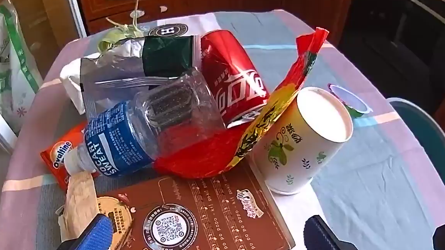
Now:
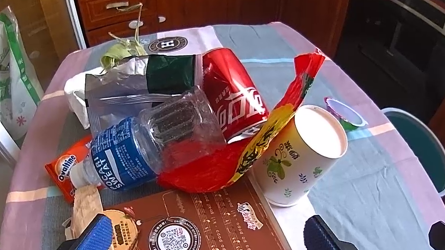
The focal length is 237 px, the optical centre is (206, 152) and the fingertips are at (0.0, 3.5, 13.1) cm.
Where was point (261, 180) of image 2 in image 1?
[262, 166]
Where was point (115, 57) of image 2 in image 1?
[113, 42]
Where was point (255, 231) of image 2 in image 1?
[255, 220]
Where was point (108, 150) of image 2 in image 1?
[102, 134]
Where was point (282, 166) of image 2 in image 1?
[283, 151]
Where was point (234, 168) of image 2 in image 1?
[233, 152]
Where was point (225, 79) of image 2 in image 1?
[225, 61]
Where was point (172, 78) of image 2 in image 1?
[169, 60]
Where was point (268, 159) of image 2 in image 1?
[270, 144]
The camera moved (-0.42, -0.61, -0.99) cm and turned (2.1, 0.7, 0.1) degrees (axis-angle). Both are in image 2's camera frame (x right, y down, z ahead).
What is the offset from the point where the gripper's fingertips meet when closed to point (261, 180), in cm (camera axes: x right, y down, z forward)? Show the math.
In image 1: (262, 166)
Lens distortion: small
With the camera's turn undone = (262, 166) rotated by (-2.1, -0.7, -0.1) degrees = (259, 175)
Disparity in y = 175 − 180 = -5 px, too small to triangulate
Estimated depth ≈ 21.4 cm
Right of the camera ≈ 5.1 cm
Down from the camera ≈ 2.6 cm
Offset = (right, down, depth) − fingertips = (5.1, 2.6, 21.4) − (0.0, 3.5, 13.1) = (5.1, -0.9, 8.3) cm
Between the fingers? no
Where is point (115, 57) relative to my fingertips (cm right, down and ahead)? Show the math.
In image 1: (113, 42)
Lens distortion: too large to triangulate
Estimated depth ≈ 28.7 cm
Right of the camera ≈ -12.2 cm
Down from the camera ≈ -12.9 cm
Offset = (right, down, depth) − fingertips = (-12.2, -12.9, 28.7) − (0.0, 3.5, 13.1) = (-12.2, -16.4, 15.6) cm
Between the fingers? no
